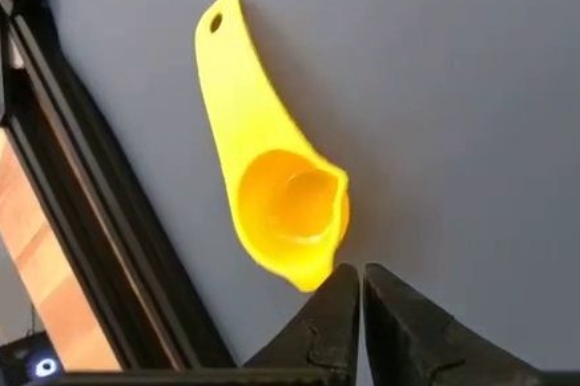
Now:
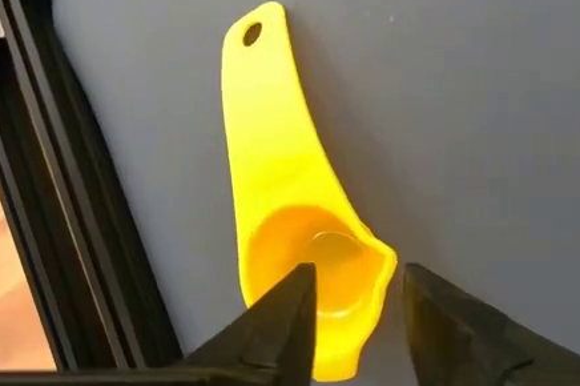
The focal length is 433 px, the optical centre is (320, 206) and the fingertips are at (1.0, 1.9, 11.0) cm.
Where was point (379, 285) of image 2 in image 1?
[338, 199]
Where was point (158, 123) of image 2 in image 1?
[156, 113]
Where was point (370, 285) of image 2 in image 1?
[334, 205]
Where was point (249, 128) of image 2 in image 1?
[221, 97]
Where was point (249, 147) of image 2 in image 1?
[223, 112]
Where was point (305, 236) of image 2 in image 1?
[281, 179]
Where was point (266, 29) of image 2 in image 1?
[226, 16]
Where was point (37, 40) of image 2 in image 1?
[51, 65]
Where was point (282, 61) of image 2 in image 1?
[241, 39]
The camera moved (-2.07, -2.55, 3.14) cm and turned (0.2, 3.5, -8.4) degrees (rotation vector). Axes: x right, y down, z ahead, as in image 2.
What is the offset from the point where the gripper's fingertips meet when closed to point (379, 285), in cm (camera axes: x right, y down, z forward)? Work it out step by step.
In image 1: (338, 199)
Lens distortion: small
Corrected for the turn = (338, 199) rotated by (-0.2, -3.5, 8.4) degrees = (312, 201)
Shift in y = 201 - 285 = -84 px
Pixels from centre = 201 - 206 = -5 px
Depth = (focal length * move down - pixels from centre * move ahead) / shift = (433 * (-2.55) - (-5) * 3.14) / (-84) = (-1104.15 - (-15.7)) / (-84) = -1088.45 / (-84) = 13.0 cm
Right of the camera = (x - centre x) * depth / focal length = (379 - 320) * 13.0 / 433 = 1.8 cm
Down from the camera = (y - centre y) * depth / focal length = (285 - 206) * 13.0 / 433 = 2.4 cm
From the fingertips = (right, down, depth) - fingertips = (1.8, 2.4, 13.0) - (1.0, 1.9, 11.0) = (0.8, 0.5, 2.0) cm
Is that point where the fingertips would close? no
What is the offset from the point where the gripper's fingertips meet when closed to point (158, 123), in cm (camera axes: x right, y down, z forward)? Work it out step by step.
In image 1: (156, 113)
Lens distortion: small
Corrected for the turn = (156, 113) rotated by (-0.2, -3.5, 8.4) degrees = (141, 87)
Shift in y = 87 - 123 = -36 px
Pixels from centre = 87 - 206 = -119 px
Depth = (focal length * move down - pixels from centre * move ahead) / shift = (433 * (-2.55) - (-119) * 3.14) / (-36) = (-1104.15 - (-373.66)) / (-36) = -730.49 / (-36) = 20.3 cm
Right of the camera = (x - centre x) * depth / focal length = (158 - 320) * 20.3 / 433 = -7.6 cm
Down from the camera = (y - centre y) * depth / focal length = (123 - 206) * 20.3 / 433 = -3.9 cm
From the fingertips = (right, down, depth) - fingertips = (-7.6, -3.9, 20.3) - (1.0, 1.9, 11.0) = (-8.6, -5.8, 9.3) cm
Is that point where the fingertips would close? no
